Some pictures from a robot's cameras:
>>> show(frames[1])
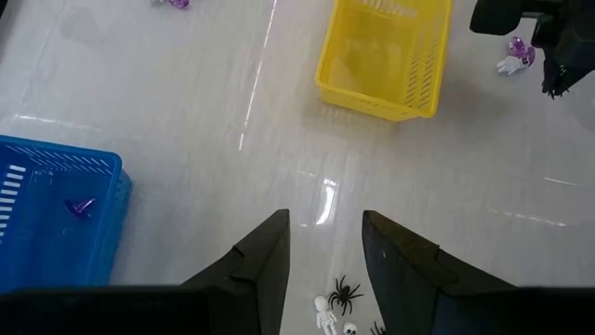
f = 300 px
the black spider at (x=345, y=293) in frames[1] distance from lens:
28.5 cm
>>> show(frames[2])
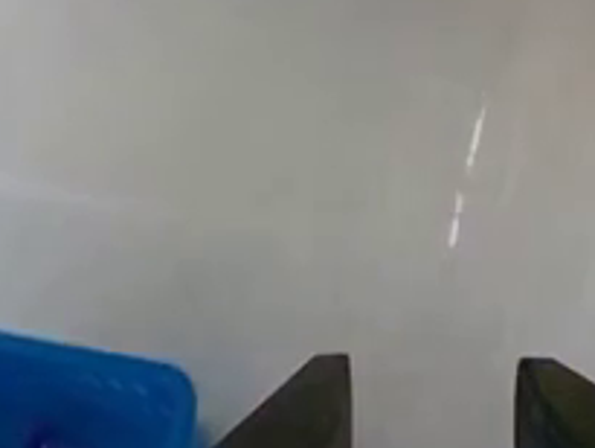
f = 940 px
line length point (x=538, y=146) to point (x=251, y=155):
8.8 cm
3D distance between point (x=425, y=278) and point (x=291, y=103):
7.1 cm
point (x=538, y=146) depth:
27.6 cm
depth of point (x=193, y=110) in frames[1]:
30.1 cm
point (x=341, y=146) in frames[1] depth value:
31.2 cm
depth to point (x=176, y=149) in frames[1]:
29.2 cm
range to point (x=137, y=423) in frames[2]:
27.8 cm
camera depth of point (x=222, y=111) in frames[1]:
30.5 cm
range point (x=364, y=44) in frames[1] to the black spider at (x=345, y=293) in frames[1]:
26.4 cm
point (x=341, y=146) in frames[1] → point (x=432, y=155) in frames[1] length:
9.9 cm
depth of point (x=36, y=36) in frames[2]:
32.5 cm
